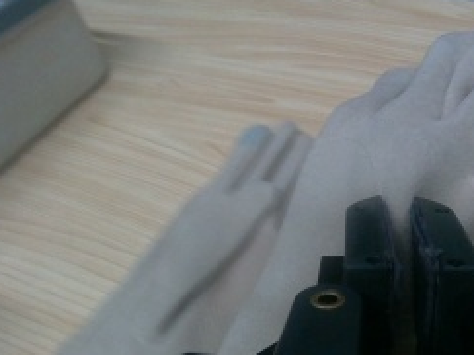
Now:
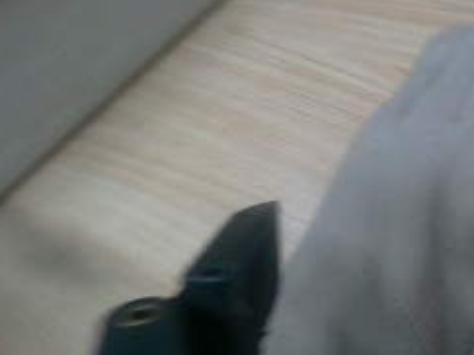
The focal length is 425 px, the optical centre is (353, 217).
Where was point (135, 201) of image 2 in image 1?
[10, 252]
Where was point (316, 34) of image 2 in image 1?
[154, 120]
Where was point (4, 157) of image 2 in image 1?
out of view
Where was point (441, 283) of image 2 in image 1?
[205, 279]
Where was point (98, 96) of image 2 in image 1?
out of view
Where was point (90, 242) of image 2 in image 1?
out of view
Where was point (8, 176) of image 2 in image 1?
out of view
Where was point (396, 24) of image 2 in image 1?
[211, 111]
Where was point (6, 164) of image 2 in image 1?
out of view
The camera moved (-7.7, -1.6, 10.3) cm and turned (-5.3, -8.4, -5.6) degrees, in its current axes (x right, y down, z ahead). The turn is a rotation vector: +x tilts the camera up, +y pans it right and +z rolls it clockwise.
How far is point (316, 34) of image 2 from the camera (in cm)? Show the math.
Match in image 1: (154, 120)
Lens distortion: small
Corrected for the turn = (154, 120) rotated by (5.3, 8.4, 5.6) degrees = (233, 68)
Disparity in x = 233 - 316 = -83 px
Pixels from centre = 233 - 353 = -120 px
Depth = (focal length * move right - pixels from centre * move ahead) / disparity = (425 * (-7.7) - (-120) * 10.3) / (-83) = (-3272.5 - (-1236)) / (-83) = -2036.5 / (-83) = 24.5 cm
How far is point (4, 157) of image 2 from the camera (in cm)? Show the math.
Match in image 1: out of view, so can't triangulate
Estimated depth ~ 19.6 cm
